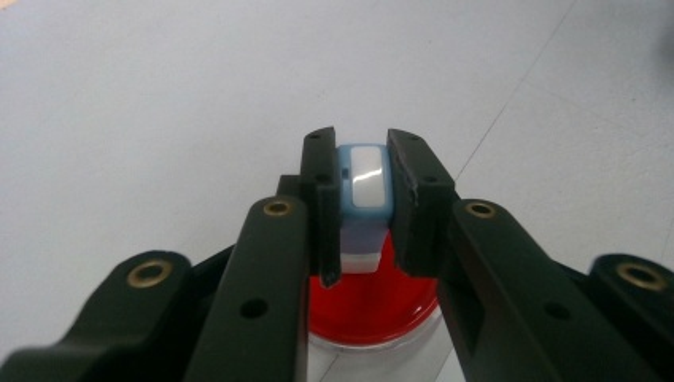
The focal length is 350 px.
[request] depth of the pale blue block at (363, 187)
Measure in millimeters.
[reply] 101 mm
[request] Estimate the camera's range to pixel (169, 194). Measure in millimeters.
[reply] 160 mm
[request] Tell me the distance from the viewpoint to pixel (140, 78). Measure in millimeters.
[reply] 197 mm
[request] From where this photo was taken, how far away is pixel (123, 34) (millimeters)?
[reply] 216 mm
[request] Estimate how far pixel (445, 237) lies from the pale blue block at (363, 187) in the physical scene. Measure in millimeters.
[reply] 28 mm
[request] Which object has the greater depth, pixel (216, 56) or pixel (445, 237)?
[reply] Pixel (216, 56)
